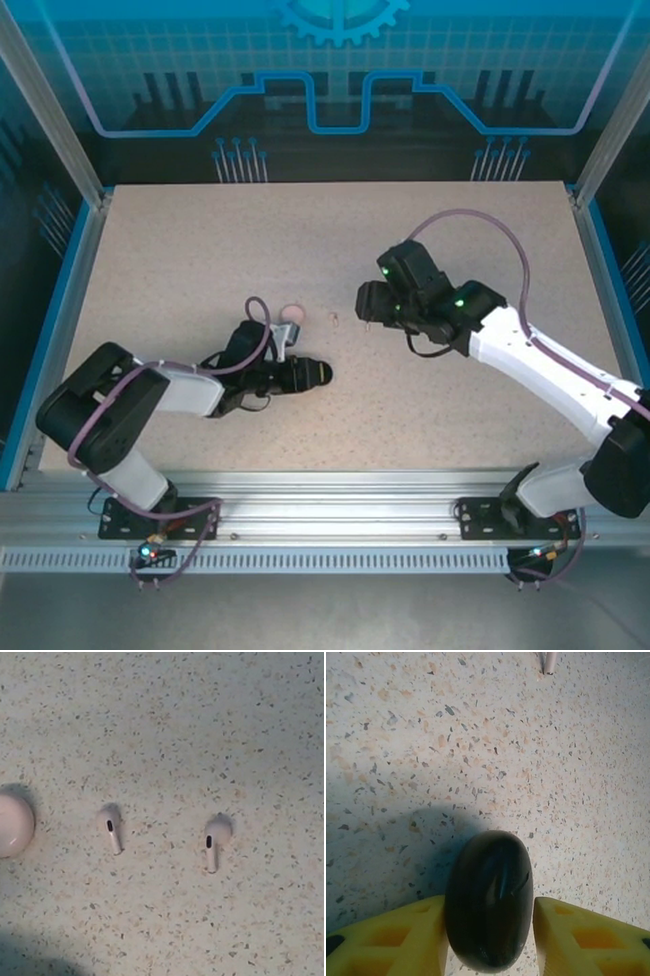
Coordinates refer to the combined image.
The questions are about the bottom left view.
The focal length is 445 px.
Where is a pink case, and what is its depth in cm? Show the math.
Position in the image: (4, 822)
Endpoints: (4, 792), (4, 857)
Span in the image = 857 - 792 = 65 px
Physical span ≈ 4.8 cm
Depth = focal length * physical span / span in the image = 445 * 4.8 / 65 = 32.9 cm
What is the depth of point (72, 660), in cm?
34.9
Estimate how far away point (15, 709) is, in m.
0.360
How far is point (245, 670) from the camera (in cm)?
29.8
